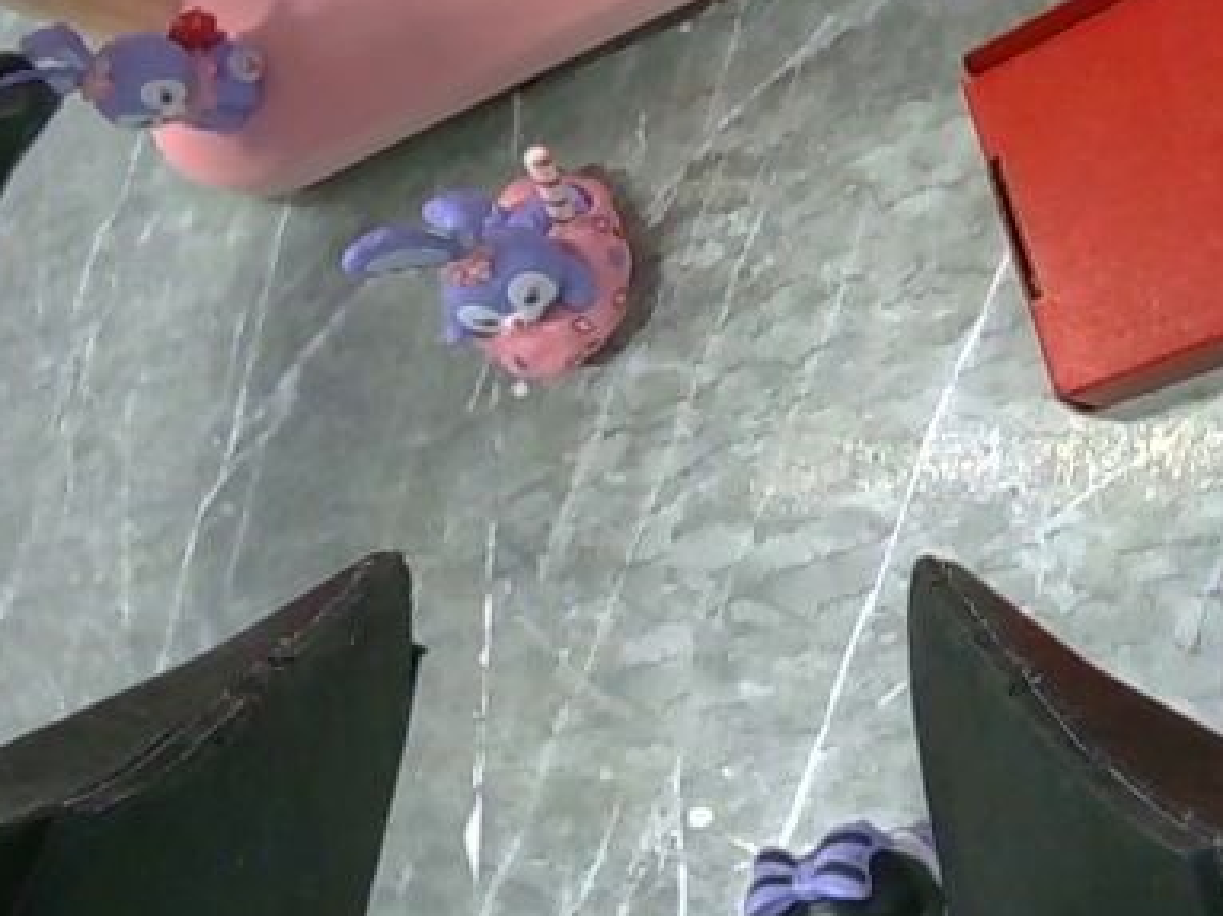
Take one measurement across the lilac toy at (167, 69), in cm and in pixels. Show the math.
True span ~ 7.7 cm
Edge pixels: (35, 65), (259, 73)
Span in the image = sqrt((259 - 35)**2 + (73 - 65)**2) = 224 px
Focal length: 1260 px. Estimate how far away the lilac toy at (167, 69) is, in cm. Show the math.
Distance = focal length * true span / span in the image = 1260 * 7.7 / 224 = 43.3 cm
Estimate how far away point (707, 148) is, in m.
0.364
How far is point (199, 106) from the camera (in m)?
0.432
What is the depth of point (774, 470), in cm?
33.7
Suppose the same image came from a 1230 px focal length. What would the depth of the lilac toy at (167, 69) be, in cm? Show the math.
Distance = focal length * true span / span in the image = 1230 * 7.7 / 224 = 42.3 cm
